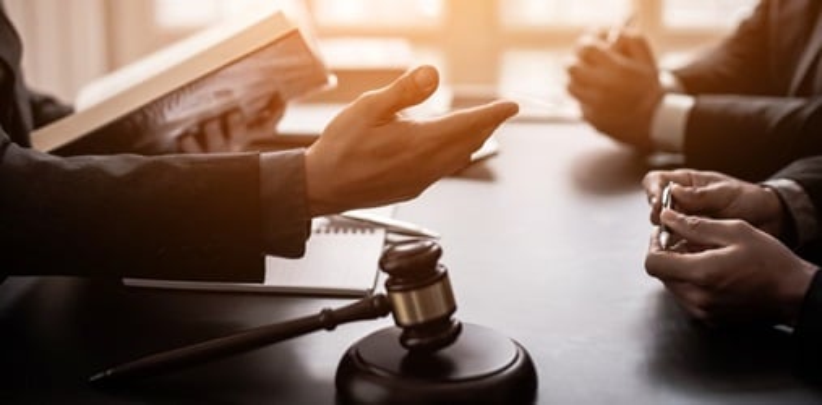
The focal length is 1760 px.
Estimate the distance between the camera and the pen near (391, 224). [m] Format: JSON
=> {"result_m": 1.6}
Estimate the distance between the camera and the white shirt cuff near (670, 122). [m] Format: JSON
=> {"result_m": 1.9}
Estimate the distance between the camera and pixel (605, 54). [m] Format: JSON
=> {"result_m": 2.0}
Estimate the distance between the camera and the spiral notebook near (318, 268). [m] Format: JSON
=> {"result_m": 1.4}
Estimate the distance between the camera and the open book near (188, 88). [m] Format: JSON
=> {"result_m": 1.5}
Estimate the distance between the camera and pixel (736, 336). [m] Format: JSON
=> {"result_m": 1.3}
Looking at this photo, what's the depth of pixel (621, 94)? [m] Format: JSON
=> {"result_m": 2.0}
